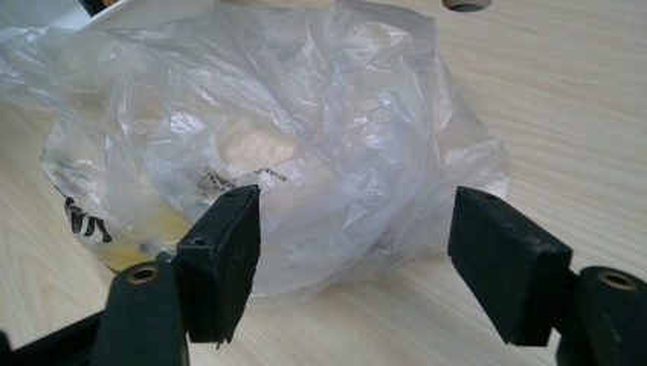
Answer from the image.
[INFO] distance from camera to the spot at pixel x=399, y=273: 0.202 metres.
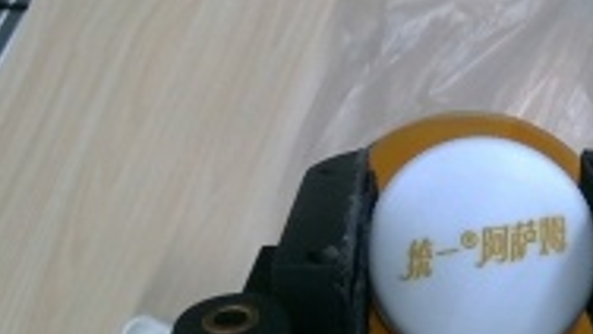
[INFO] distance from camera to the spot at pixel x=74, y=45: 0.489 metres.
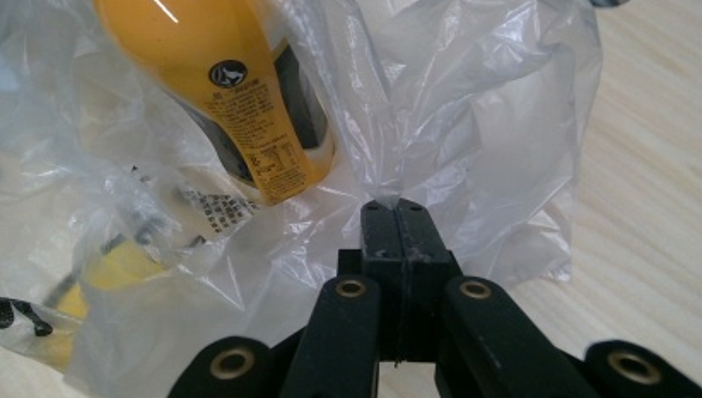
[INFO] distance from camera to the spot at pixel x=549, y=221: 0.198 metres.
